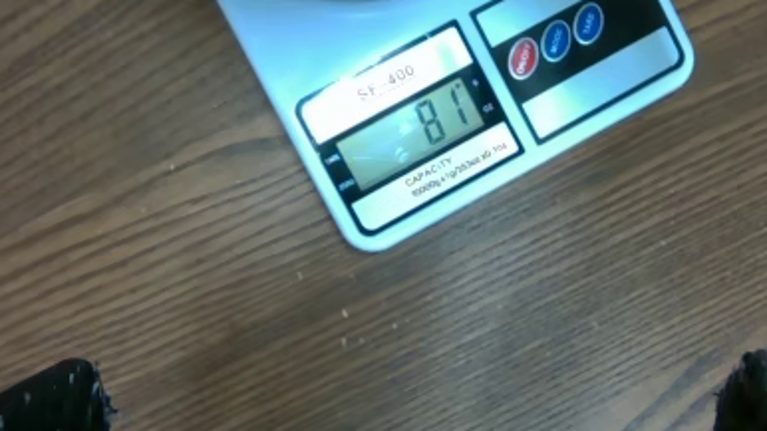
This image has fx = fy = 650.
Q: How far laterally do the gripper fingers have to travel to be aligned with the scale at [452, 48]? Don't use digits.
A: Right one centimetre.
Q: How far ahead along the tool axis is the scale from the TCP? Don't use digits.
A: Sixteen centimetres.
